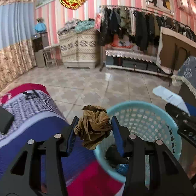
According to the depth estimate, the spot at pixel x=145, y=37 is 115.4cm from the camera.
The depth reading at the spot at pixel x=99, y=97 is 111.8cm.
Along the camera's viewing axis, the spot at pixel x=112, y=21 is 115.0cm out.
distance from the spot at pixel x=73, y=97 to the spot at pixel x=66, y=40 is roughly 125.6cm
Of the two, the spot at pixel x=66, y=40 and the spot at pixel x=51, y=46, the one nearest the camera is the spot at pixel x=66, y=40.
